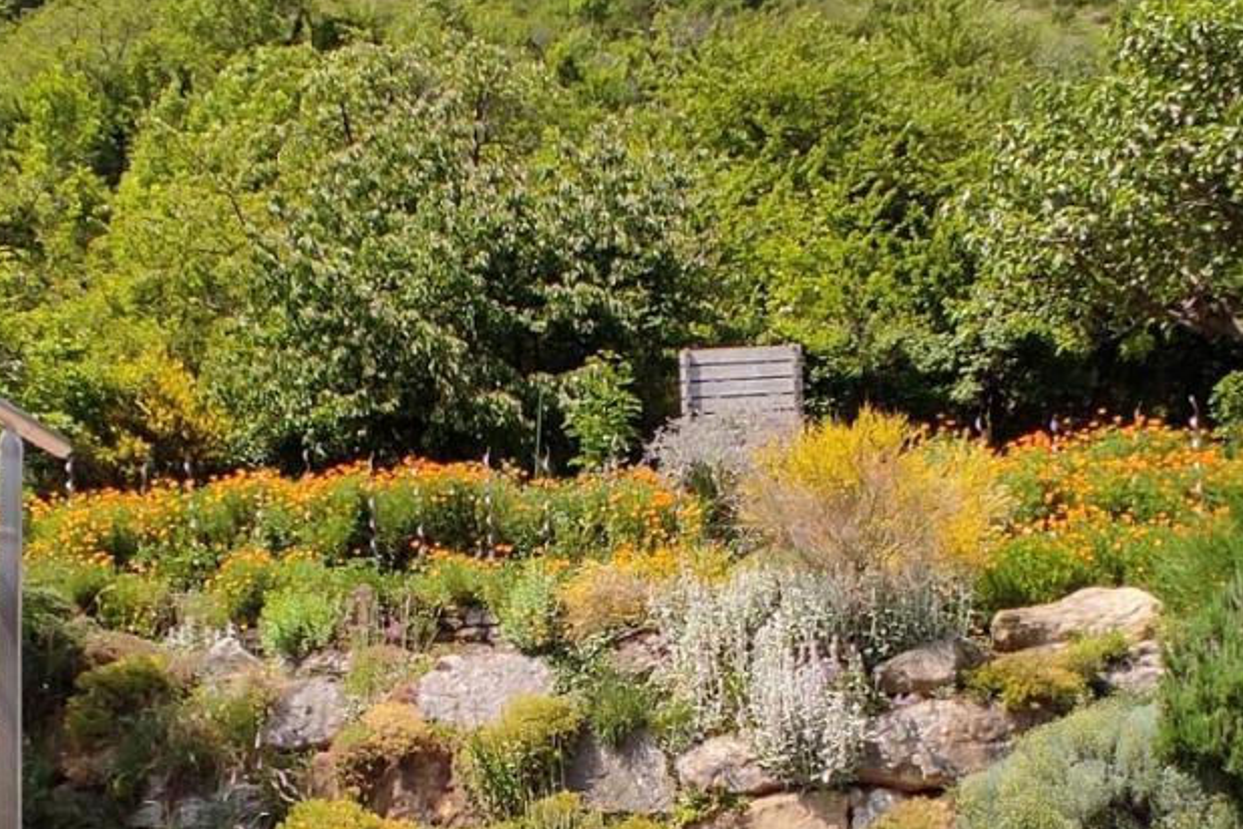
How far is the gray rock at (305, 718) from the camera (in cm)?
746.1
